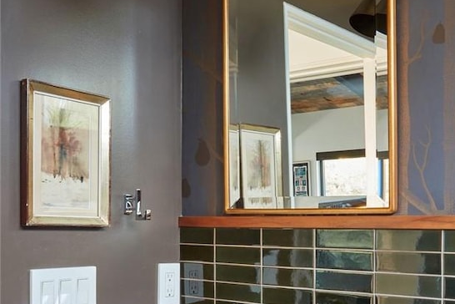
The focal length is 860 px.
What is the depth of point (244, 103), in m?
2.118
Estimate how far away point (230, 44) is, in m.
2.143
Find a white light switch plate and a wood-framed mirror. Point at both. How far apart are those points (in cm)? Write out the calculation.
White light switch plate: pixel (62, 293), depth ≈ 191.9 cm
Wood-framed mirror: pixel (312, 78), depth ≈ 197.8 cm
Difference in the image plane ≈ 74.4 cm
Depth difference = 197.8 - 191.9 = 5.9 cm
Straight-line distance = sqrt(difference in the image plane^2 + depth difference^2) = sqrt(74.4^2 + 5.9^2) = 74.6 cm
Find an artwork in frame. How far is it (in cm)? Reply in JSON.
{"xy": [64, 157], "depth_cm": 192.4}
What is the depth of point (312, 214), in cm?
197.7
